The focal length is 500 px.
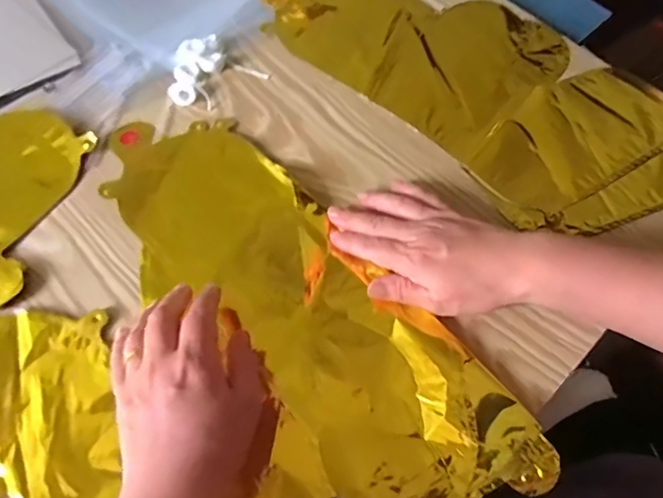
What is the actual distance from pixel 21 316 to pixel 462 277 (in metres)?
0.327

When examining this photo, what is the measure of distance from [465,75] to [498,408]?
32.6cm

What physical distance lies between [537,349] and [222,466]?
0.763 feet

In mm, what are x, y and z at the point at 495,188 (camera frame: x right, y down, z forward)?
(147, -54, 433)

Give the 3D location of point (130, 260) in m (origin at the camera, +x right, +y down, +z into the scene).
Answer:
(-0.155, 0.010, 0.436)

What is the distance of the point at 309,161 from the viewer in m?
0.465

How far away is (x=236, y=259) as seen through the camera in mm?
425

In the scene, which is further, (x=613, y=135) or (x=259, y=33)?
(x=259, y=33)

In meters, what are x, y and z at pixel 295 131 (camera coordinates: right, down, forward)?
(-0.029, -0.107, 0.483)

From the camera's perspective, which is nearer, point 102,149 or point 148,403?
point 148,403

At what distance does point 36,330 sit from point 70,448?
9.4 cm

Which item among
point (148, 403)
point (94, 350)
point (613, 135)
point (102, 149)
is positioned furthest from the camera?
point (102, 149)

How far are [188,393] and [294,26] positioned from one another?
395 millimetres

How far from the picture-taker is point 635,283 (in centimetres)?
30.3

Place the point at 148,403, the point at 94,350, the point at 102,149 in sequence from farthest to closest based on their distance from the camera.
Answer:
the point at 102,149 → the point at 94,350 → the point at 148,403

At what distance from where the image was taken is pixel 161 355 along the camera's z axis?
0.328 m

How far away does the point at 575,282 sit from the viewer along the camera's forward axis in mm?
319

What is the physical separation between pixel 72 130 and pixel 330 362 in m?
0.317

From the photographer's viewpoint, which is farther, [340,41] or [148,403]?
[340,41]

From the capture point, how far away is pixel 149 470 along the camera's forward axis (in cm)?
29.1

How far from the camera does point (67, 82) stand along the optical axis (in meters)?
0.531

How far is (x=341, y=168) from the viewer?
458 millimetres

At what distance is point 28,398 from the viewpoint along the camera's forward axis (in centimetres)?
38.8
